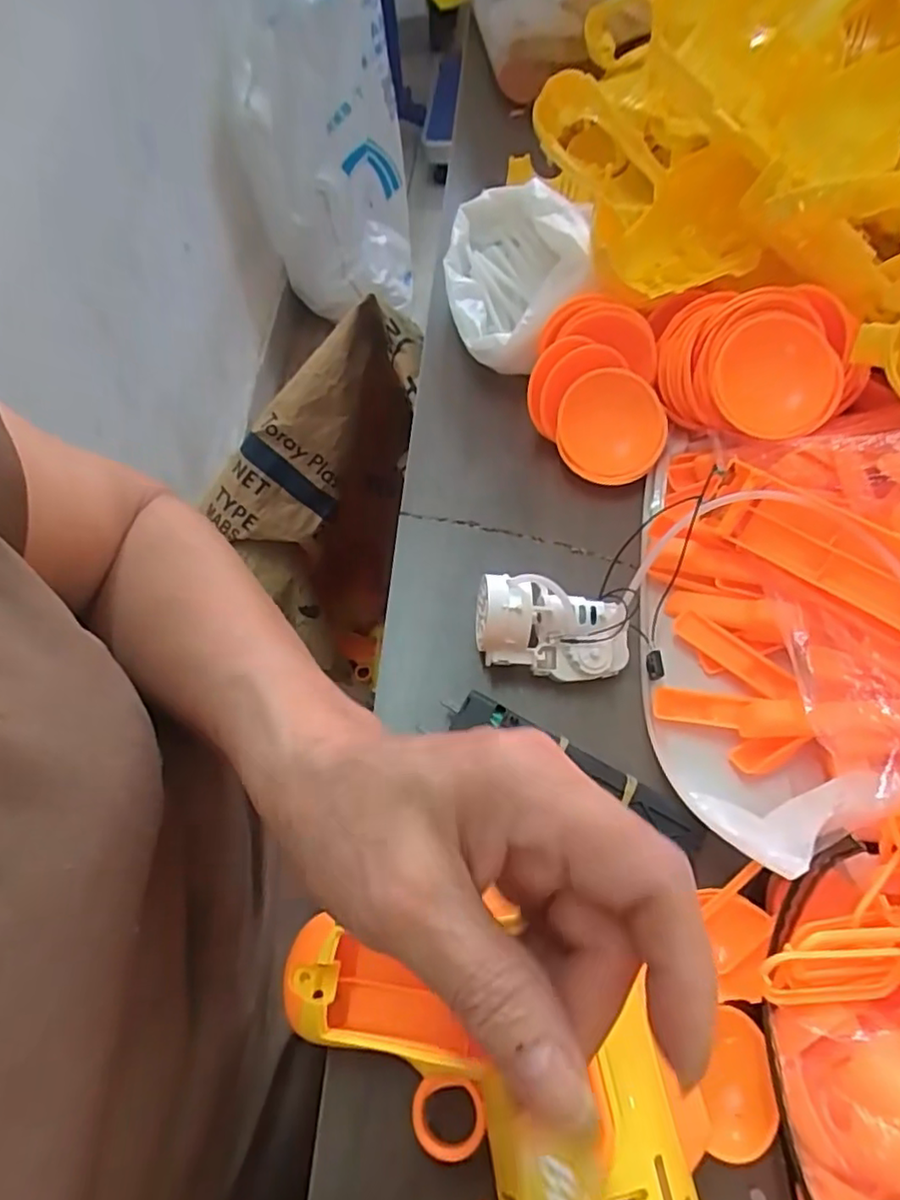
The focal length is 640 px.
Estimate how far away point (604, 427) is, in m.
0.340
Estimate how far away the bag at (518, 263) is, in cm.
39.3
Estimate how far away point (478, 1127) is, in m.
0.208
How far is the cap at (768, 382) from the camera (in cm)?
31.1
